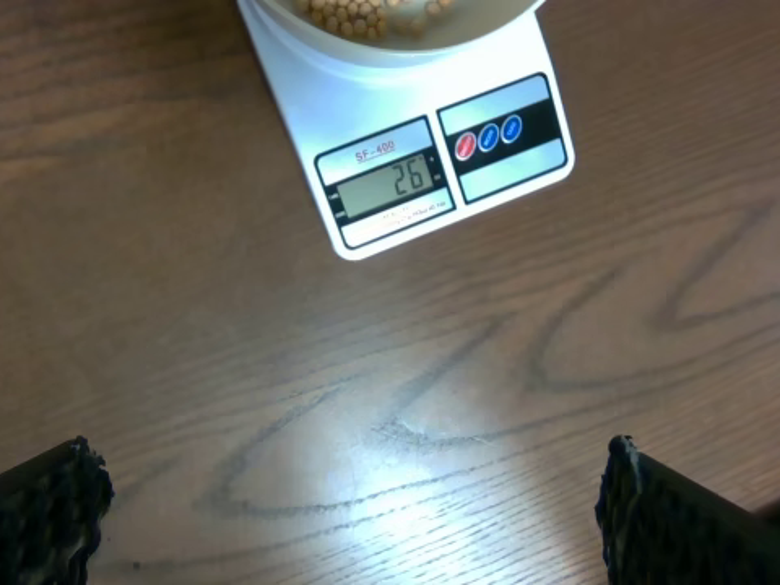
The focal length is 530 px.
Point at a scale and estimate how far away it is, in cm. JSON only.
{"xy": [431, 138], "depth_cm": 29.1}
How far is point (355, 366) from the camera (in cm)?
31.6
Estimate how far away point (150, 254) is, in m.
0.30
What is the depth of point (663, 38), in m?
0.32
